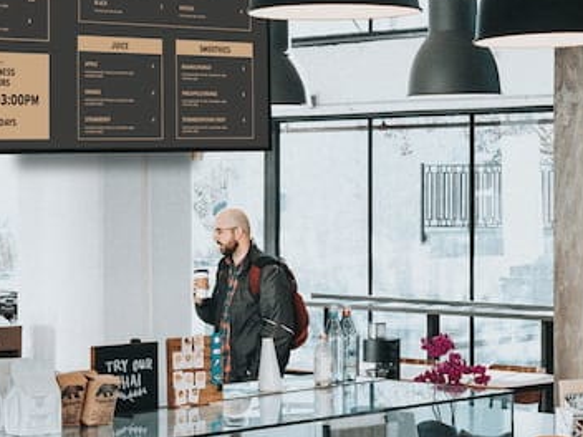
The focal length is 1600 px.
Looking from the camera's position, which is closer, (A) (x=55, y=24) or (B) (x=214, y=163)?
(A) (x=55, y=24)

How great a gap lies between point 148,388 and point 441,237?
8004mm

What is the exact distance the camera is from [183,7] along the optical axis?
200 inches

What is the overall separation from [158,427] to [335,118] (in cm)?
893

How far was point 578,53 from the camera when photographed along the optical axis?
736cm

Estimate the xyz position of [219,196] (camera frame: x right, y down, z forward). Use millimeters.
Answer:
(-631, -197, 14079)

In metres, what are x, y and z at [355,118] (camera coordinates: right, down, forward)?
(0.50, -0.79, 12.59)

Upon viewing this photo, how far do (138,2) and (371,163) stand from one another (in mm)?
7699

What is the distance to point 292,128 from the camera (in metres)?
13.2

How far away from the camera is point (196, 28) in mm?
5135

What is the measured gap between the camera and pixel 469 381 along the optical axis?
19.1 feet

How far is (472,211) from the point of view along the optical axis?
11861 mm

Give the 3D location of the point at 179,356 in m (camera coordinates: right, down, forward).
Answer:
(-0.30, 0.37, 4.28)

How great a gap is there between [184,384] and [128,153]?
112 centimetres

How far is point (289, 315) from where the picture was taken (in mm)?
7547

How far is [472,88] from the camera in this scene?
7.42 metres

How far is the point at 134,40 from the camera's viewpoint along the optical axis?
4987 mm

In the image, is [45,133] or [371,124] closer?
[45,133]

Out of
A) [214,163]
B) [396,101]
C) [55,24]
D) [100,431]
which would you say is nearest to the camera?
[100,431]

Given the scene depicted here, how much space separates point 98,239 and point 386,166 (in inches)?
286

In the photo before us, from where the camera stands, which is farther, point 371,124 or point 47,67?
point 371,124

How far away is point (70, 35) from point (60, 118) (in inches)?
9.9

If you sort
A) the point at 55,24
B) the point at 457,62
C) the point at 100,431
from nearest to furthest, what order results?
the point at 100,431
the point at 55,24
the point at 457,62
